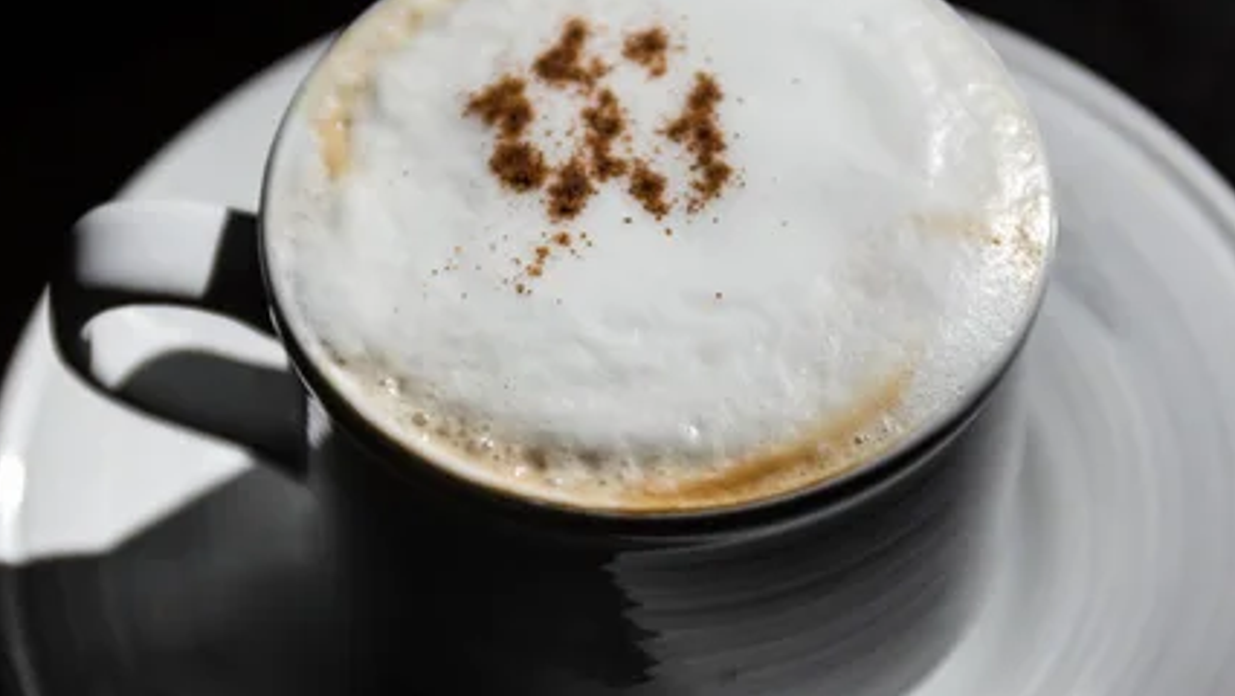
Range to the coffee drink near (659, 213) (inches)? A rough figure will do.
Somewhere near 12 in.
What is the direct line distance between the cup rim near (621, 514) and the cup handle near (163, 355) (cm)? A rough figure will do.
They're about 7 cm apart.
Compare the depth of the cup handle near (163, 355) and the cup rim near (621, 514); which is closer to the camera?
Looks like the cup rim.
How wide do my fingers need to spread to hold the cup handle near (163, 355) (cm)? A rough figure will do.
Probably around 2 cm.
